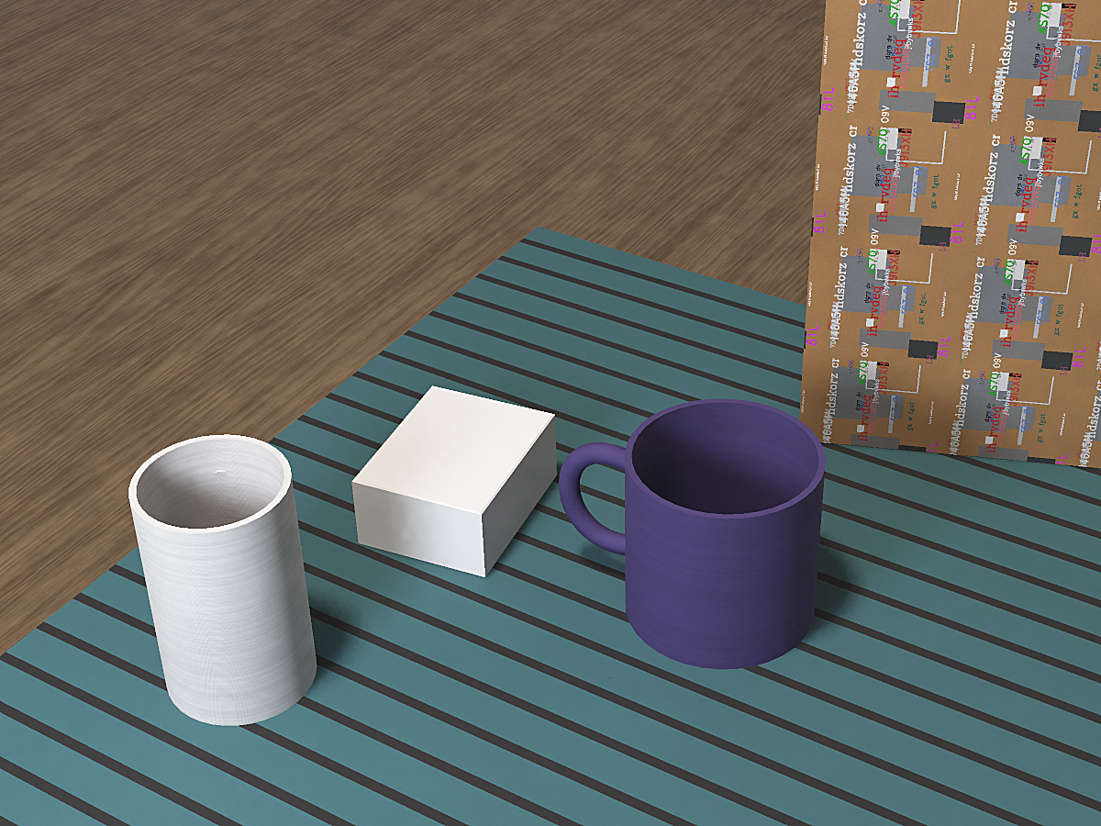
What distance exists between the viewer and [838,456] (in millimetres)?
959

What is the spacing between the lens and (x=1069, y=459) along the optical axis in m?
0.945

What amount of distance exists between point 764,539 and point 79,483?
1781 mm

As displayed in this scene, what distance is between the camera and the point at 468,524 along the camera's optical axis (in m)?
0.872

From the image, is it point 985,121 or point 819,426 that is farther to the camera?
point 819,426

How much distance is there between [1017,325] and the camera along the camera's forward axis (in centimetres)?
90.6

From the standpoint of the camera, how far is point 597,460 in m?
0.845

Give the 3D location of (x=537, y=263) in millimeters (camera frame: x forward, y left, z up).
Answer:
(1124, 8, 90)

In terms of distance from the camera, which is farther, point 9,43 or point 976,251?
point 9,43

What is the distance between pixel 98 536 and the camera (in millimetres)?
2336

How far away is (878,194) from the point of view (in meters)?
0.879

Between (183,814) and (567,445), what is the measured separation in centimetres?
29.8

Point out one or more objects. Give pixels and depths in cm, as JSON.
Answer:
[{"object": "box", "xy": [456, 480], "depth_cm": 88.6}]

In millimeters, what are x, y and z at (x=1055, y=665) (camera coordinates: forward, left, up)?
(829, -225, -113)

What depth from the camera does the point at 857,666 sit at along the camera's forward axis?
32.76 inches

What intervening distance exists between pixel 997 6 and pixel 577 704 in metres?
0.357

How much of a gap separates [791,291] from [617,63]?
33.01 inches

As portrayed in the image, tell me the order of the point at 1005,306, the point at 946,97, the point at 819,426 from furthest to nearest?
the point at 819,426, the point at 1005,306, the point at 946,97
